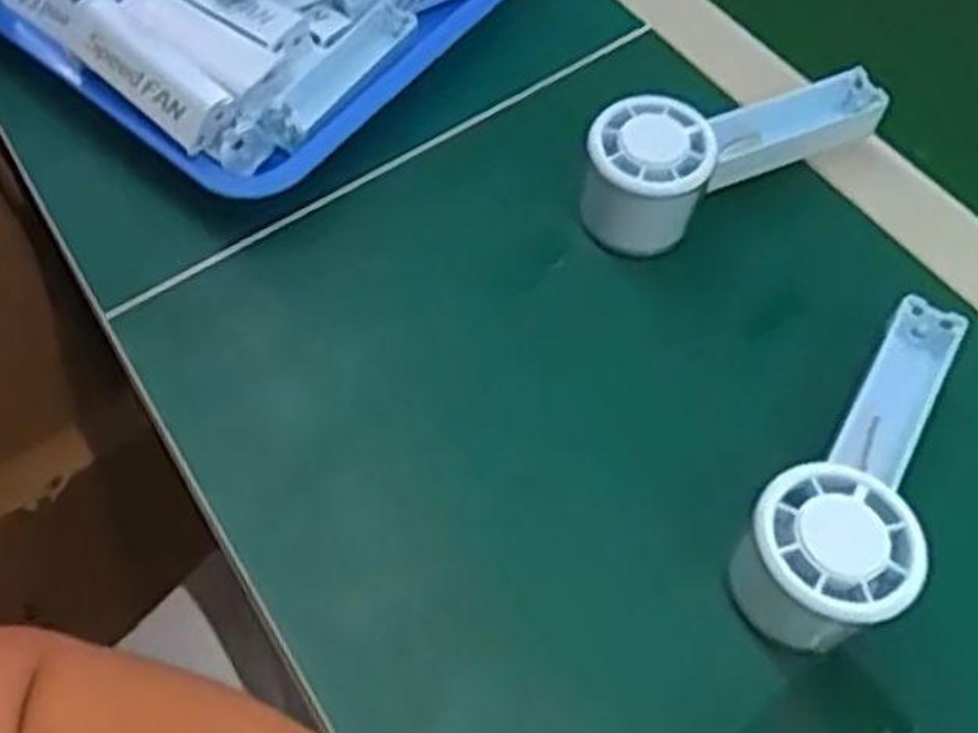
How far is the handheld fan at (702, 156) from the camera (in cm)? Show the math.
Edge pixels: (585, 230), (864, 70)
True size ≈ 15.9 cm
Apparent size = √((864 − 585)² + (230 − 70)²) = 322 px
Focal length ≈ 1040 px
Depth = focal length × true size / apparent size = 1040 × 15.9 / 322 = 51.4 cm
